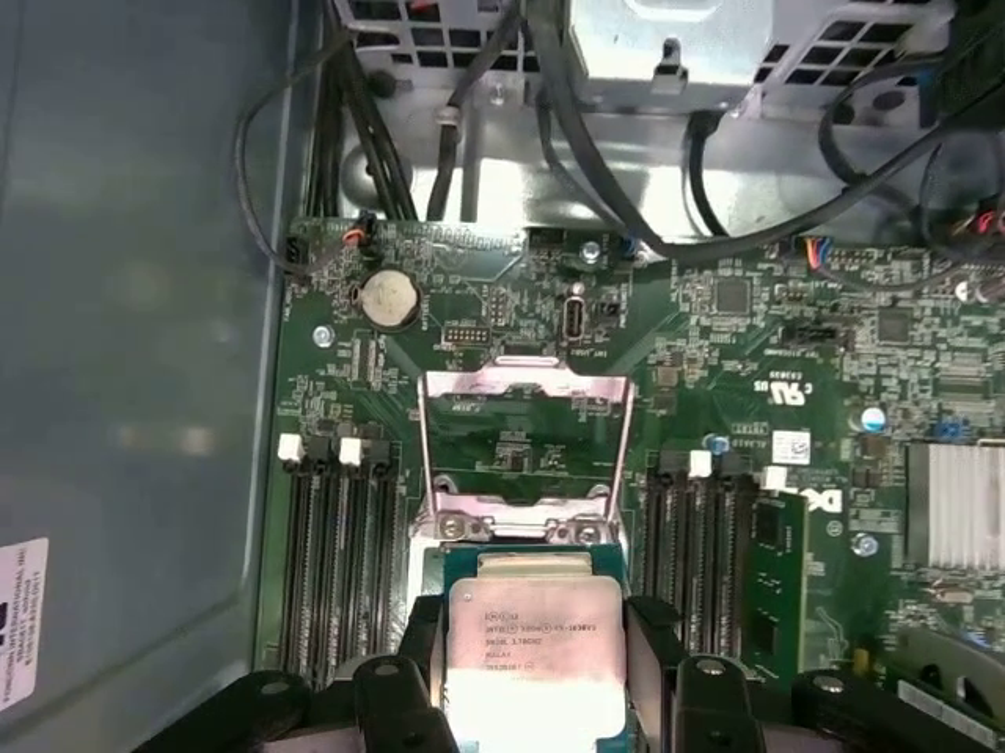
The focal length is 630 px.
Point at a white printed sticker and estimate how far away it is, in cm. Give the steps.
Pixel: (25, 557)
Edges: (24, 543), (24, 697)
Size in the image = 697 - 543 = 154 px
Physical size ≈ 3.0 cm
Distance = focal length × physical size / size in the image = 630 × 3.0 / 154 = 12.3 cm
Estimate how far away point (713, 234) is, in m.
0.24
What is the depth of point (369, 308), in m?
0.22
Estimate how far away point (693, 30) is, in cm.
14.6
